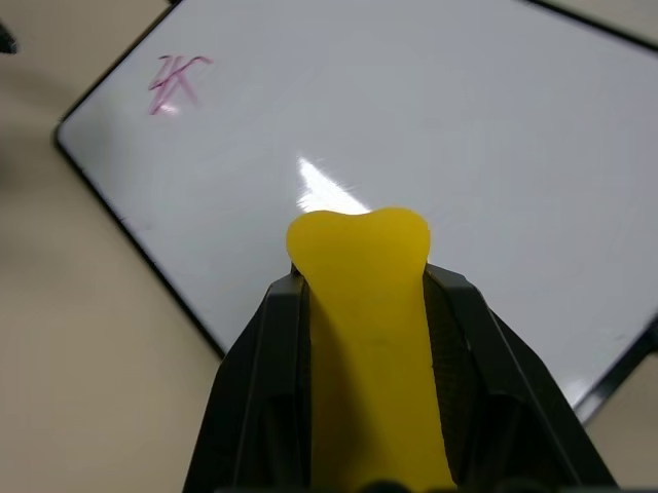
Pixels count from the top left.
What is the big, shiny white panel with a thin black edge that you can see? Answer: a whiteboard
Depth estimate for the surface at (x=370, y=372), please. I need it in centimetres. No need to be exact. Answer in a sentence. Answer: The estimated depth of the surface at (x=370, y=372) from the camera is 9 cm.
What is the depth value of the surface at (x=363, y=327) in centimetres? No need to be exact. Answer in a sentence. Answer: Relative to the camera, the surface at (x=363, y=327) sits at a depth of 9 cm.
Estimate the camera's range to the surface at (x=507, y=341). I need it in centimetres. No need to be exact. Answer in a sentence. Answer: The z-distance from the camera to the surface at (x=507, y=341) is 7 cm.
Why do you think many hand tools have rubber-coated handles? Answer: Rubber gives a better grip and makes the tool more comfortable to hold.
Which is the closer of the two, the surface at (x=473, y=440) or the spot near (x=360, y=298)? Answer in a sentence. Answer: When the surface at (x=473, y=440) and the spot near (x=360, y=298) are compared by distance to the camera, the closer is the surface at (x=473, y=440).
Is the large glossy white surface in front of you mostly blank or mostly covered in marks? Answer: mostly blank
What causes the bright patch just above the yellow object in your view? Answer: glare from reflected light
